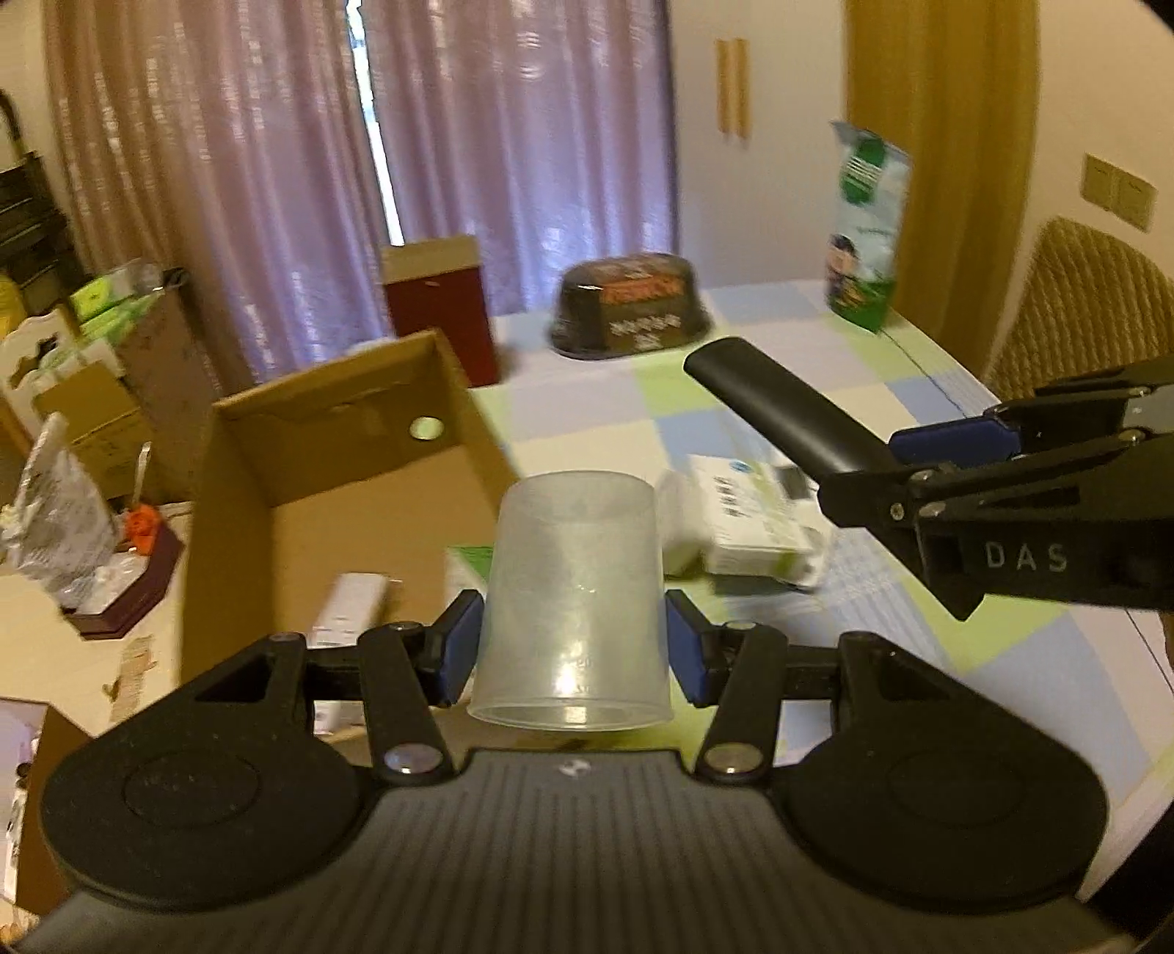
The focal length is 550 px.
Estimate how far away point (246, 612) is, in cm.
33.2
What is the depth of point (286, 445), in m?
0.449
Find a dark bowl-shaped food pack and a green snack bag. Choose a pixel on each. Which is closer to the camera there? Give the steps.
Dark bowl-shaped food pack: pixel (633, 303), depth ≈ 61.2 cm
Green snack bag: pixel (874, 170), depth ≈ 53.9 cm
Compare the depths: 53.9 < 61.2
Closer to the camera: green snack bag
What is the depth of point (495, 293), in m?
1.595
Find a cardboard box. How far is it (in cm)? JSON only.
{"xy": [320, 485], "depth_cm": 48.8}
